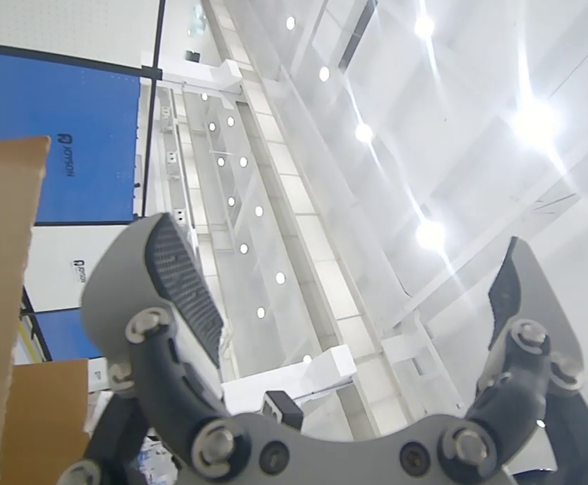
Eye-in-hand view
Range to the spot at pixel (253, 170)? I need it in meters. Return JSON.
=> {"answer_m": 8.32}
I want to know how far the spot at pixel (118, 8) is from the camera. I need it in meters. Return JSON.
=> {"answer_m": 1.85}
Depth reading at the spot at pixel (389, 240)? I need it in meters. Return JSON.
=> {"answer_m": 6.35}
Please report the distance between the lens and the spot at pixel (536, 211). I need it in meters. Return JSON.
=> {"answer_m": 3.90}
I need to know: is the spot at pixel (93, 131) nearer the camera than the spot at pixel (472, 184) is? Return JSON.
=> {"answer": true}
